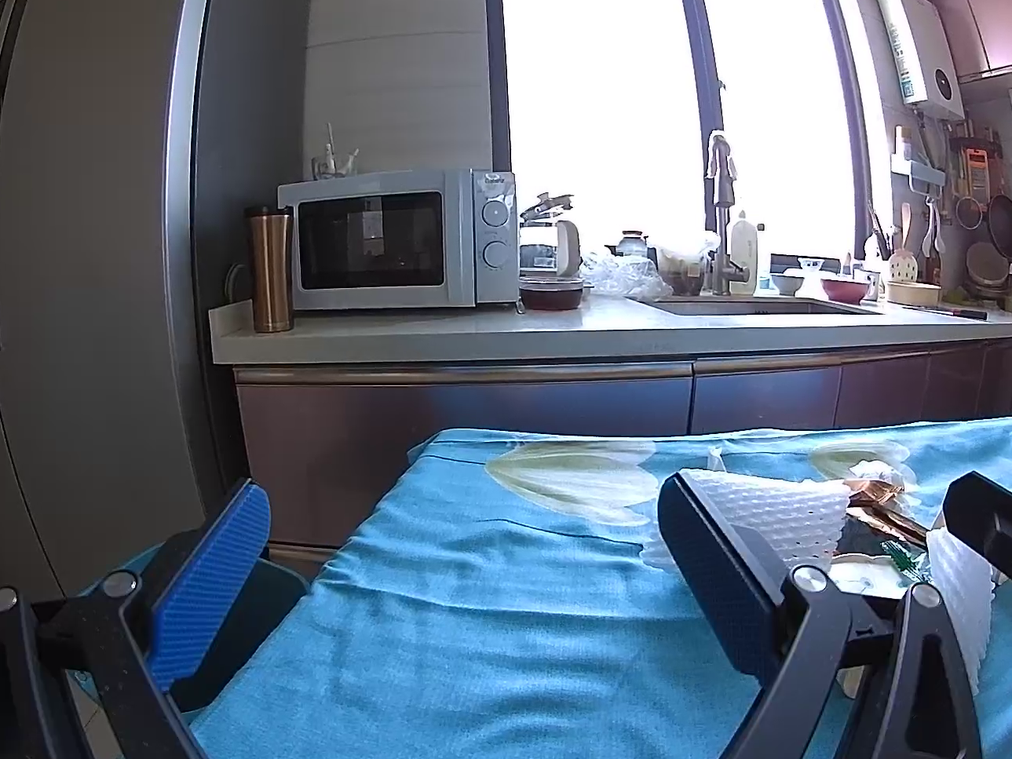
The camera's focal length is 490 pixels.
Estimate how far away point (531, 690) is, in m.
0.187
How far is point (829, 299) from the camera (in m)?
1.093
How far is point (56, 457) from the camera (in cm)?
63.6
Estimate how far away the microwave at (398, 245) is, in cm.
88.2
